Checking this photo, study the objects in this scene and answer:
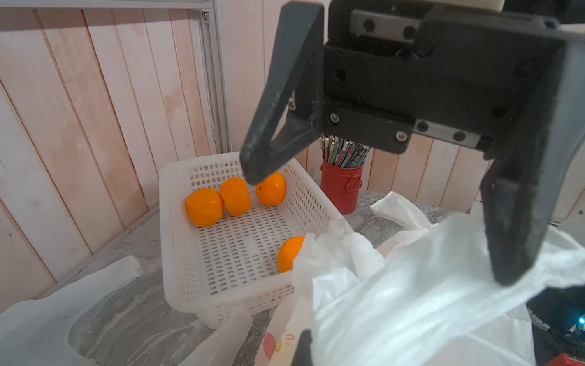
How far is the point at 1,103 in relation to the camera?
40.6 cm

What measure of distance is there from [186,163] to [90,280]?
0.234 m

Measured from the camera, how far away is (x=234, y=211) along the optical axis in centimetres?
56.7

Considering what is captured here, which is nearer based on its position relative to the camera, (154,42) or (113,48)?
(113,48)

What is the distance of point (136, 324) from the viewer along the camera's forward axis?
1.377 ft

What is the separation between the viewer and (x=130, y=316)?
42.9 cm

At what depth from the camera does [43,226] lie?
1.549 feet

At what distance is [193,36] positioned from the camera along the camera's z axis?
2.245ft

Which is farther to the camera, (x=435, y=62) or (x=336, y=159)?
(x=336, y=159)

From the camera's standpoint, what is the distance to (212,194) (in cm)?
56.2

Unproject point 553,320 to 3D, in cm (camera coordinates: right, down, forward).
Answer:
(39.9, 19.5, 37.9)

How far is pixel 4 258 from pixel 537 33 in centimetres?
62.2

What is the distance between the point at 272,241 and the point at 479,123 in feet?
1.492

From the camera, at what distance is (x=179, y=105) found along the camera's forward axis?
68.6 cm

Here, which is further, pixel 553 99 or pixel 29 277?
pixel 29 277

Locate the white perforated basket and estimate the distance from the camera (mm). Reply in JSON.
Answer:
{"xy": [240, 248], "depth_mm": 521}

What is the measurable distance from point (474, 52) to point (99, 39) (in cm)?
58.7

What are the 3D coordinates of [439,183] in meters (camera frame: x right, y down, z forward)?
(0.384, 0.002, 0.682)
